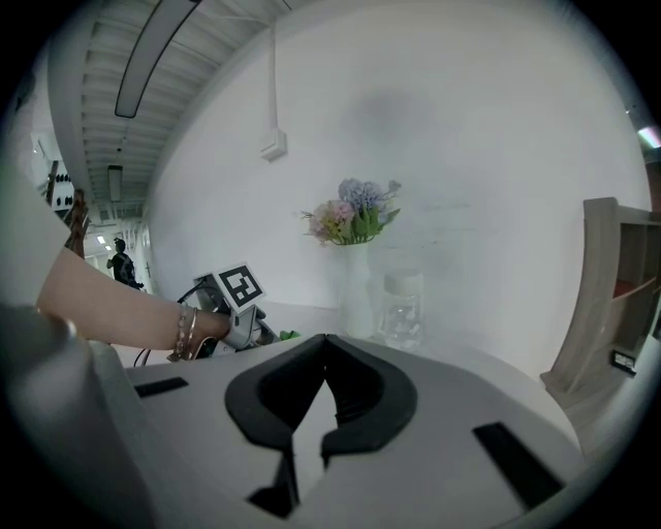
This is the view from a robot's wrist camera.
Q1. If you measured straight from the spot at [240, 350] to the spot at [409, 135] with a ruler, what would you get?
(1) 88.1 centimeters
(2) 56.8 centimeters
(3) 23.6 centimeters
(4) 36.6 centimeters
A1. 2

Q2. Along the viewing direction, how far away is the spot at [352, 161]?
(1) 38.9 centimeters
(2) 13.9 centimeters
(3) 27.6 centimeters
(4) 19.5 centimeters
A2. 1

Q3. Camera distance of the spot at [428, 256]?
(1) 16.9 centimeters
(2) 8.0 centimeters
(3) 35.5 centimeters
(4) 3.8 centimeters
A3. 3

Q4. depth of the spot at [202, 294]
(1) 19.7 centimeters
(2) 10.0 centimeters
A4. 1

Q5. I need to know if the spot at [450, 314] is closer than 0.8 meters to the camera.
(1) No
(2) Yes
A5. 2

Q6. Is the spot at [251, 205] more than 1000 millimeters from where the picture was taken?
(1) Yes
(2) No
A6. 2

